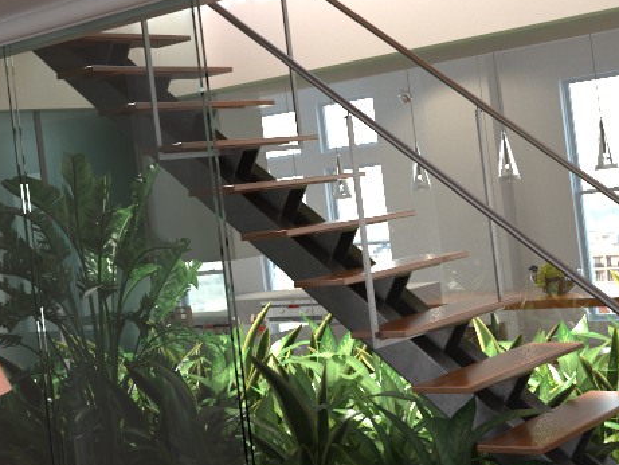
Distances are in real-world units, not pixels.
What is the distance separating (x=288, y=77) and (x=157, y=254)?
288 cm

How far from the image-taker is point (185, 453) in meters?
3.84

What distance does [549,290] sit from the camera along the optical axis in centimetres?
574

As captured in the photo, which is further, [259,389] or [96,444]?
[259,389]

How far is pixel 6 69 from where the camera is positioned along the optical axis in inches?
165

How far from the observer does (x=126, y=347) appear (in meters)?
3.96

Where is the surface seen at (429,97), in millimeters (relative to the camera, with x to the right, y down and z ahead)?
(601, -682, 6026)

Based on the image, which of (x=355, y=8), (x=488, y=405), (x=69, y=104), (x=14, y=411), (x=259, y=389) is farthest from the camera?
(x=355, y=8)

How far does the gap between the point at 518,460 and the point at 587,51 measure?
8.03 ft

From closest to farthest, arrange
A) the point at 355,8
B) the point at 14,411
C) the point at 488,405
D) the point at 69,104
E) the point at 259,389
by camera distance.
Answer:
the point at 488,405 → the point at 69,104 → the point at 14,411 → the point at 259,389 → the point at 355,8

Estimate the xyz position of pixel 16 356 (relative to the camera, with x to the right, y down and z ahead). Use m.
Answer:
(-1.07, 0.45, 4.31)

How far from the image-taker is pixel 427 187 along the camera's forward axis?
608cm

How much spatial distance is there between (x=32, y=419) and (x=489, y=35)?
2856 millimetres

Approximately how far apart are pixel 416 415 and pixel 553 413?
1377 millimetres

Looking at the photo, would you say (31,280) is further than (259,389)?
No

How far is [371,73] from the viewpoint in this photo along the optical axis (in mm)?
6217

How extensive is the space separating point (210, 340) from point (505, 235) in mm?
2492

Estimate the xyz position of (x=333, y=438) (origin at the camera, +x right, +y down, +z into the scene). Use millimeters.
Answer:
(83, 721, 4219)

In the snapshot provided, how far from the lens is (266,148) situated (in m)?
4.54

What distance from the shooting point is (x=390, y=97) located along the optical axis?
20.2 feet

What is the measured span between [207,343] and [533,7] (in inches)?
102

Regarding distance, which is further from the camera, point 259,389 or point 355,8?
point 355,8

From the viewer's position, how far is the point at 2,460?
4424 mm
